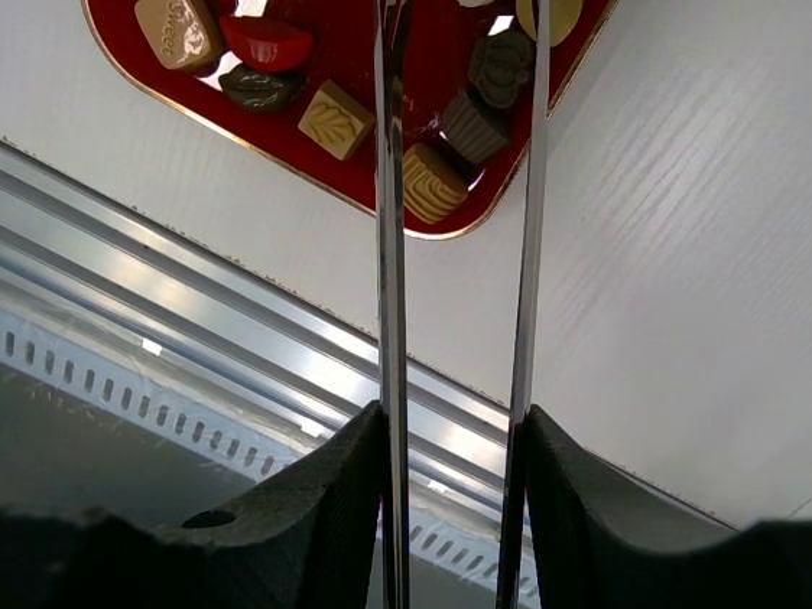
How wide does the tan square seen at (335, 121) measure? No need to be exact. Best guess: 1 inch.
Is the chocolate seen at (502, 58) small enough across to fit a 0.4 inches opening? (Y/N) N.
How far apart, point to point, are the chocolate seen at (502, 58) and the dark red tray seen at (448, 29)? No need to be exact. 1 inch or so.
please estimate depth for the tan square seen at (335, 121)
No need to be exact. 8 inches from the camera.
